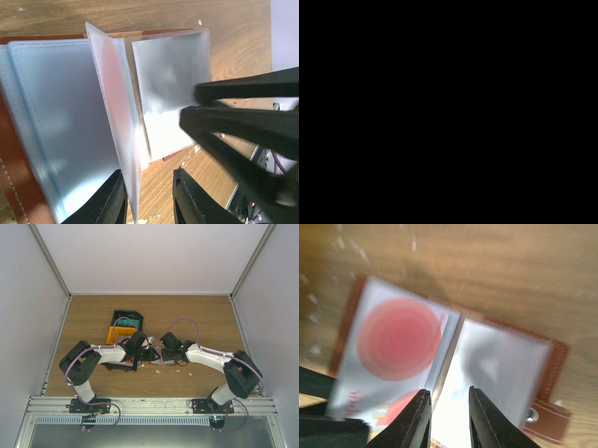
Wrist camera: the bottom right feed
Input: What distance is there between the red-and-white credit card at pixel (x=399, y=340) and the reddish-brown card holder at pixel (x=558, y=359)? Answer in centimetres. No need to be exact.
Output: The segment joining the red-and-white credit card at pixel (x=399, y=340) and the reddish-brown card holder at pixel (x=558, y=359) has a length of 11 cm.
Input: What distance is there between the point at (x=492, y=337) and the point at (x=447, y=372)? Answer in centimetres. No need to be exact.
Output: The segment joining the point at (x=492, y=337) and the point at (x=447, y=372) has a length of 4 cm.
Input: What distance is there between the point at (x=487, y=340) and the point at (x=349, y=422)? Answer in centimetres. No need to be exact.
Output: The segment joining the point at (x=487, y=340) and the point at (x=349, y=422) has a length of 9 cm.
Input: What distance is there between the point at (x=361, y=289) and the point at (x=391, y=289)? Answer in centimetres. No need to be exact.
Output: The segment joining the point at (x=361, y=289) and the point at (x=391, y=289) has a length of 3 cm.
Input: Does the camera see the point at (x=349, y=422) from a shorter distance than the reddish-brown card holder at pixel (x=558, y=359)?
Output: yes
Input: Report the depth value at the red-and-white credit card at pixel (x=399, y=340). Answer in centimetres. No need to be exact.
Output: The camera is separated from the red-and-white credit card at pixel (x=399, y=340) by 13 cm.
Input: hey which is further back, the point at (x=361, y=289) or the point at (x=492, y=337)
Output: Of the two, the point at (x=361, y=289) and the point at (x=492, y=337), the farther is the point at (x=361, y=289).
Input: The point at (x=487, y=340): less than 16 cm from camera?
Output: yes
